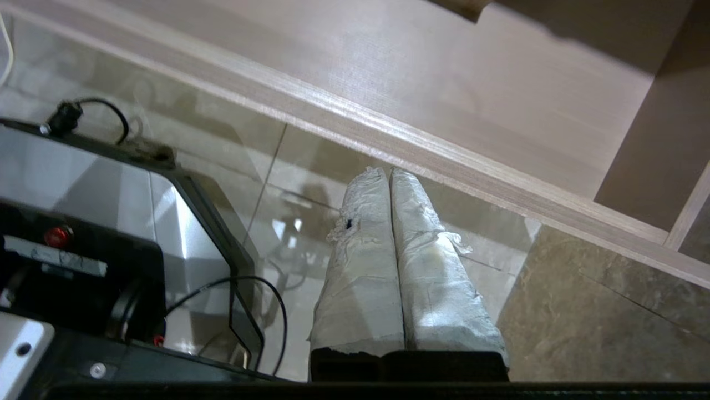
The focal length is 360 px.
Q: What's the camera depth reading for the point at (20, 164)? Roughly is fine. Answer in a sentence.
A: It's roughly 43 cm from the lens.
Q: How far does the point at (106, 179) lie from the point of view of this shot? Roughly is fine. Answer in a sentence.
A: The depth is 44 cm.
Q: Going by depth from the camera, is the point at (144, 86) the nearer one relative to the point at (551, 243)?
A: yes
Q: Of the point at (33, 178) and the point at (486, 229), which is a longer way from the camera? Tell me briefly.
A: Farther: the point at (486, 229)
Q: Estimate the distance that separates the point at (33, 178) and the point at (69, 205). Roughly is fine. Answer in a sentence.
A: My estimate is 5 cm.
Q: Report the depth value at the point at (69, 205). Roughly is fine. Tell me briefly.
A: About 44 cm.
Q: Measure the straight-line distance from the point at (106, 179) to the point at (144, 86). Roughly is fine. Tell me briefly.
A: Looks like 23 cm.
